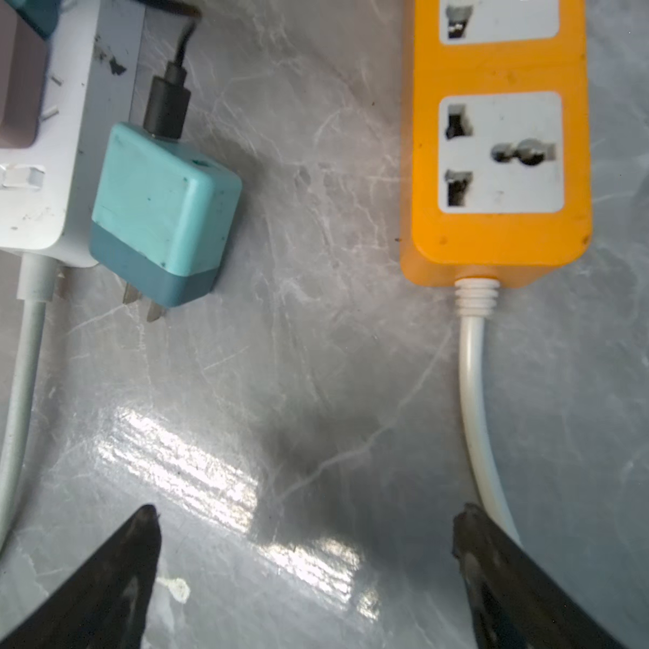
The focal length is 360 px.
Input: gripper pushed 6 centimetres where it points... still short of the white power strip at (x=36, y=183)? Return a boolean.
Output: True
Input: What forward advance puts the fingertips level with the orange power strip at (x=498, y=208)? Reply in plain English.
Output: Moving straight along its axis, the tool tip reaches the level of the orange power strip at (x=498, y=208) after 4 centimetres.
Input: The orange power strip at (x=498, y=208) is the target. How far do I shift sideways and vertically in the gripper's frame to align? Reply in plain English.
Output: Aligning the claw with the orange power strip at (x=498, y=208) in the gripper frame takes 5 centimetres to the right and 7 centimetres up.
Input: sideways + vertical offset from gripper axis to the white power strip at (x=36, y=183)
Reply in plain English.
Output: To line the gripper up with the white power strip at (x=36, y=183) in its own frame, it should move 10 centimetres to the left and 7 centimetres up.
